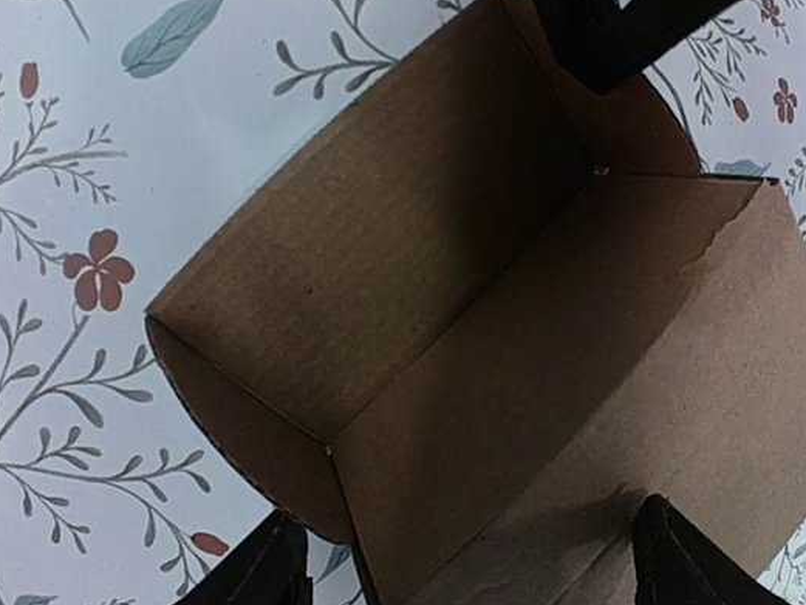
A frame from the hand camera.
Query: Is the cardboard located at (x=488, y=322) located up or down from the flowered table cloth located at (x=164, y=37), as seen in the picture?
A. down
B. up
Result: A.
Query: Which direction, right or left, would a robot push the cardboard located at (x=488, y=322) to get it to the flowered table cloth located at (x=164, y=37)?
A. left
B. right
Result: A.
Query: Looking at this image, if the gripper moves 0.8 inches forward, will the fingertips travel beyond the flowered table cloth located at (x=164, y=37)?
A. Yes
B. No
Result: B.
